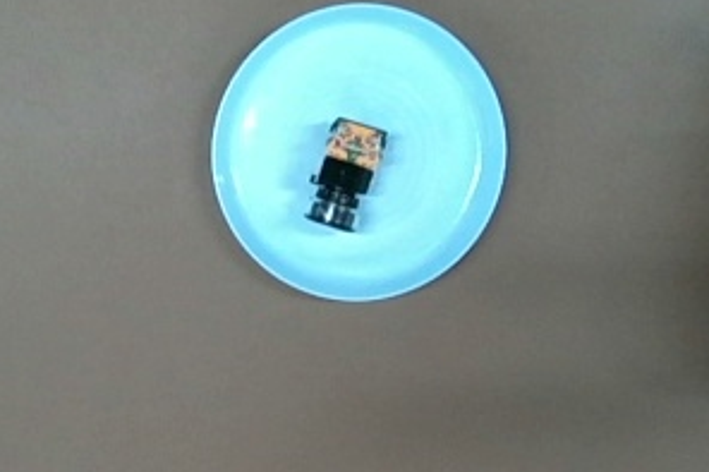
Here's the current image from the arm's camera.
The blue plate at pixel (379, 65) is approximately 7 in in width.
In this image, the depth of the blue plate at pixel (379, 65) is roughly 23 in.
